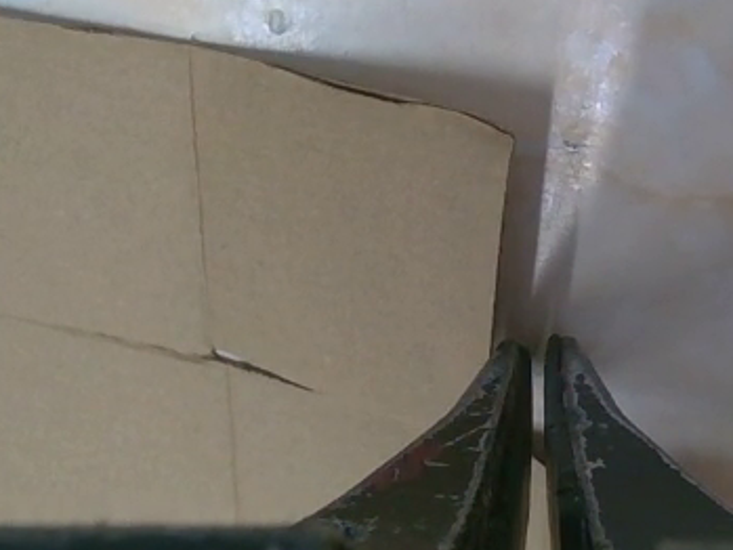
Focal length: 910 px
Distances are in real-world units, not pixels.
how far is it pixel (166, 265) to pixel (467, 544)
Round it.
11 cm
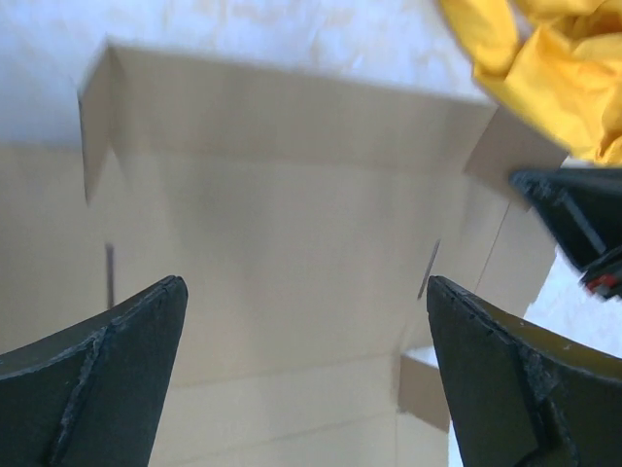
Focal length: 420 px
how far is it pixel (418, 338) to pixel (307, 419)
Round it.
14 cm
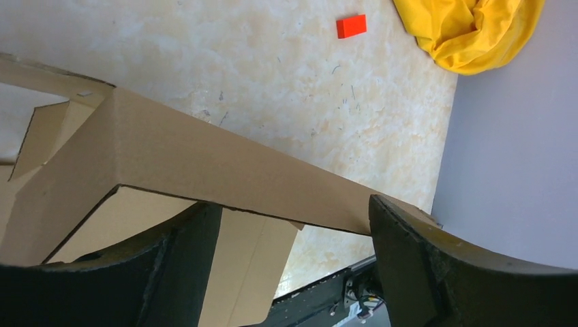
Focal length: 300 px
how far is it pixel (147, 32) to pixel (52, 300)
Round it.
28 cm
